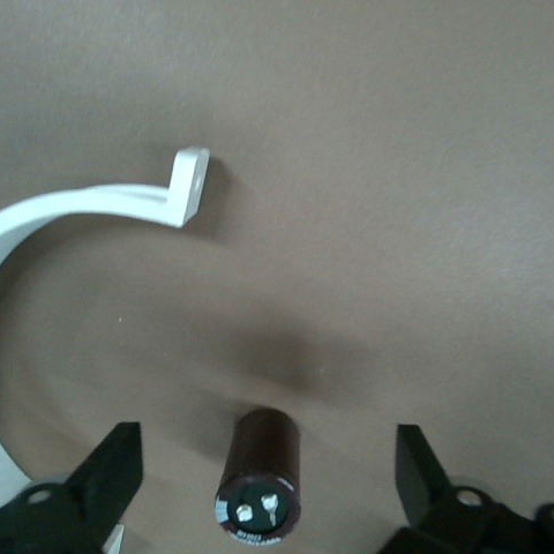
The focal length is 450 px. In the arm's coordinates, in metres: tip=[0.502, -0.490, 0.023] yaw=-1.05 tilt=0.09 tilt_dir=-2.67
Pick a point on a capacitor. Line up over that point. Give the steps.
Capacitor: pixel (261, 488)
Going straight down, the gripper lands at: (268, 451)
Offset right in the picture ≈ -0.001 m
Offset up in the picture ≈ -0.003 m
Picture right, in the arm's axes = (cos(yaw), sin(yaw)) = (cos(-1.05), sin(-1.05)) = (0.498, -0.867)
Picture up, in the arm's axes = (-sin(yaw), cos(yaw)) = (0.867, 0.498)
Move = offset right × picture right + offset up × picture up = -0.001 × (0.498, -0.867) + (-0.003) × (0.867, 0.498) = (-0.003, -0.001) m
New position = tip + move = (0.502, -0.490) + (-0.003, -0.001) = (0.499, -0.491) m
Length of the move = √((-0.003)² + (-0.001)²) = 0.003 m
Already lined up (within 0.02 m)? 0.003 < 0.02, so yes
